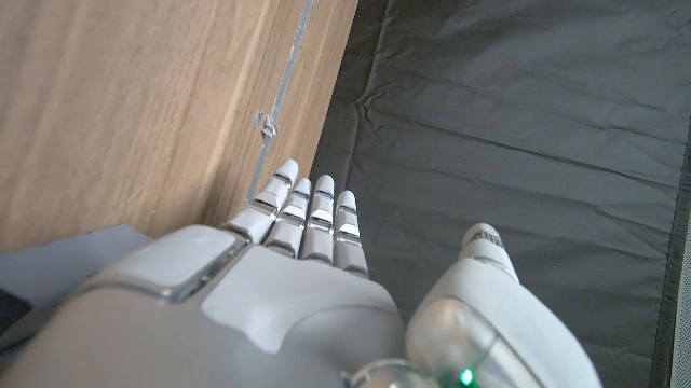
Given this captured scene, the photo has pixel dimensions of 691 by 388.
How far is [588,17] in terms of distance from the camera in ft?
1.925

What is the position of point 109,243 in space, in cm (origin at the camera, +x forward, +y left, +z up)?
(10.7, 10.7, -1.7)

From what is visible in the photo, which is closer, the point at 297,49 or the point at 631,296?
the point at 297,49

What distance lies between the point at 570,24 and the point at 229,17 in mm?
802

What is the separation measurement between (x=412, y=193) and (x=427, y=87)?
0.234 meters

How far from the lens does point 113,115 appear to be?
106 mm

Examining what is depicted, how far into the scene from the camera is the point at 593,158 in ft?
1.827

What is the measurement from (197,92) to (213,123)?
0.025m

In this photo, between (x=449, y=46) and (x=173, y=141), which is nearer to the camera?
(x=173, y=141)

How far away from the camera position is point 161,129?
131mm

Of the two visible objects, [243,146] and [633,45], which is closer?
[243,146]

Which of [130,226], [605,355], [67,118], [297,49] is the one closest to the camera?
[67,118]

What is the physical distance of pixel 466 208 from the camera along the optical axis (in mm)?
540

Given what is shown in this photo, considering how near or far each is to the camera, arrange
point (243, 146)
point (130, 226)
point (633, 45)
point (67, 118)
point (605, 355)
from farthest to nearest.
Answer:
point (633, 45), point (605, 355), point (243, 146), point (130, 226), point (67, 118)

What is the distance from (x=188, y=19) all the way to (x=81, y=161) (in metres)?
0.087

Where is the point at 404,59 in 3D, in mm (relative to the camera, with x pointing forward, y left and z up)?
(568, -130, 313)

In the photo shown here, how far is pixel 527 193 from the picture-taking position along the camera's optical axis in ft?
1.794

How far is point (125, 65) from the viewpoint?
0.347 feet

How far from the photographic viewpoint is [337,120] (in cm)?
55.2

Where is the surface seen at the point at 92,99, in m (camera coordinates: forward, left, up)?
(0.096, 0.103, 0.038)

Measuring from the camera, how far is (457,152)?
21.69 inches

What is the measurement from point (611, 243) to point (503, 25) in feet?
1.744

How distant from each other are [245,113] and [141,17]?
10.4 centimetres
